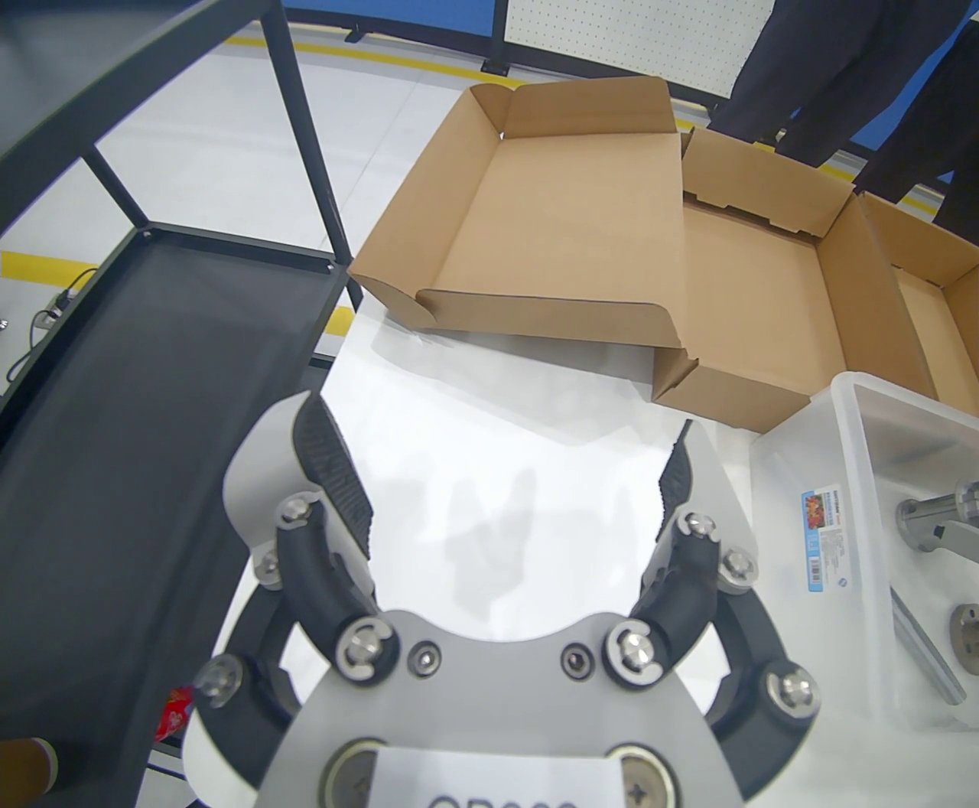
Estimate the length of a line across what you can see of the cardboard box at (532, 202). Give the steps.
Physical size ≈ 24.5 cm
Opposite edges: (397, 193), (682, 213)
Size in the image = √((682 − 397)² + (213 − 193)²) = 286 px
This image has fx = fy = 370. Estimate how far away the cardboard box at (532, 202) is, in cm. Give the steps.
Depth = focal length × physical size ÷ size in the image = 370 × 24.5 ÷ 286 = 31.7 cm
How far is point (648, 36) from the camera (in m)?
1.33
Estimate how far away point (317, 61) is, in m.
1.54
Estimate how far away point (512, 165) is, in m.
0.39
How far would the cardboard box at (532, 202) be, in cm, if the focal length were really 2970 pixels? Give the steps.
Depth = focal length × physical size ÷ size in the image = 2970 × 24.5 ÷ 286 = 254.4 cm
